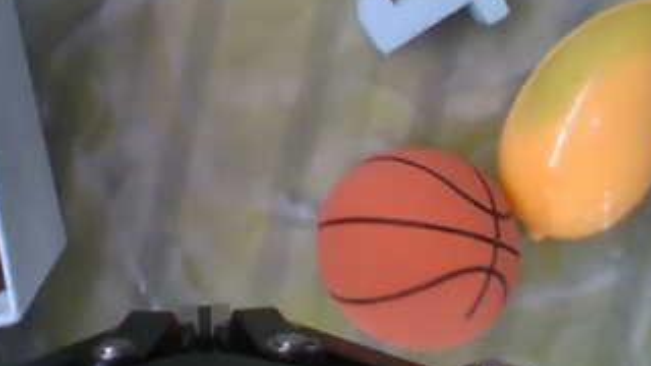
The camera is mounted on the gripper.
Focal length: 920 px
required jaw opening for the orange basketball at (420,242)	6 centimetres.
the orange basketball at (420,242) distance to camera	25 centimetres.
